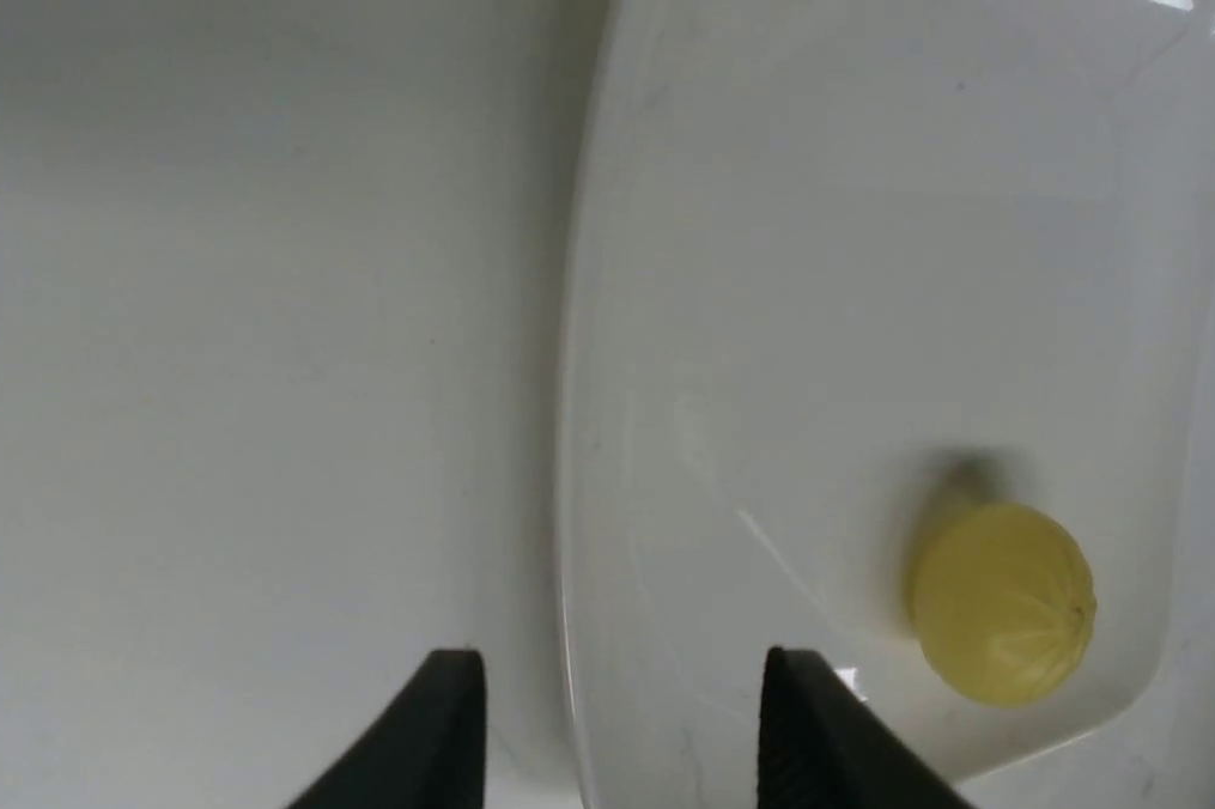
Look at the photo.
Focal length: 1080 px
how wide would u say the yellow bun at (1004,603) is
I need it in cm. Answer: It's about 4.9 centimeters across.
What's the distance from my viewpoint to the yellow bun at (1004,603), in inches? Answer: Somewhere near 11.1 inches.
